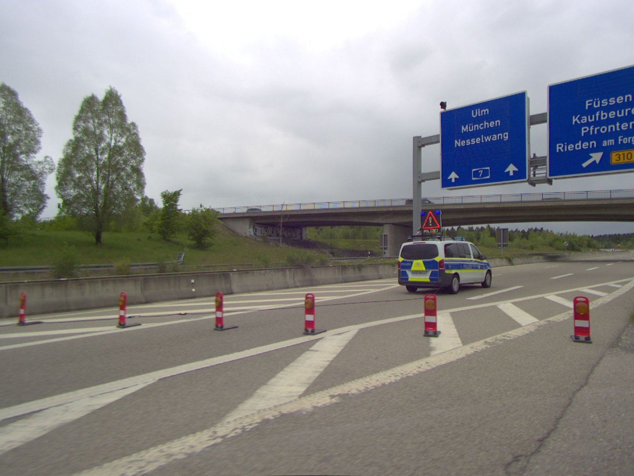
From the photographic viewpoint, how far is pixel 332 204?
6240cm

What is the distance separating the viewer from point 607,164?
65.1 feet

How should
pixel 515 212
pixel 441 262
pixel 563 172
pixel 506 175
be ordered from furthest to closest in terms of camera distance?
pixel 515 212, pixel 506 175, pixel 563 172, pixel 441 262

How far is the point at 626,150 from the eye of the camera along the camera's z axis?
19.6 meters

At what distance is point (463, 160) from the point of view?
2509 centimetres

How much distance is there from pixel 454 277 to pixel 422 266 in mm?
1183

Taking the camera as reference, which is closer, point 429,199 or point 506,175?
point 506,175

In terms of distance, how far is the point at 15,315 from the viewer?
9.96 m

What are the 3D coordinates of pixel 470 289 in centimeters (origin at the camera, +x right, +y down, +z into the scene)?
(614, 198, 1563)

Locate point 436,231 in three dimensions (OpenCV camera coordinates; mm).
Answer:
(4443, -247, 14468)

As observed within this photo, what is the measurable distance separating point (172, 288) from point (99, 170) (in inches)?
1159

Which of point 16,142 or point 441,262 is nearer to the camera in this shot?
point 441,262

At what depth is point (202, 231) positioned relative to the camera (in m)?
48.0

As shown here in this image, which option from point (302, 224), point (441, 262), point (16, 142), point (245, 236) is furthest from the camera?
point (302, 224)

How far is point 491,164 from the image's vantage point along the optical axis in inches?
941

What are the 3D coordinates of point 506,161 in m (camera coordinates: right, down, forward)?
(11.29, -4.39, 23.39)

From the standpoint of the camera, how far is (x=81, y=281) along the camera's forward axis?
1137 cm

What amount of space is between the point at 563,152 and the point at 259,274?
1773 centimetres

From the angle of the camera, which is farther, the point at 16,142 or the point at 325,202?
the point at 325,202

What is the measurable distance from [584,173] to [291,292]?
17014 mm

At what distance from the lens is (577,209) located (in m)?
52.4

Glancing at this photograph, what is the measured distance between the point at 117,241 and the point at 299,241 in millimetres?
38257

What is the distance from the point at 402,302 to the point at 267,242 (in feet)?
178
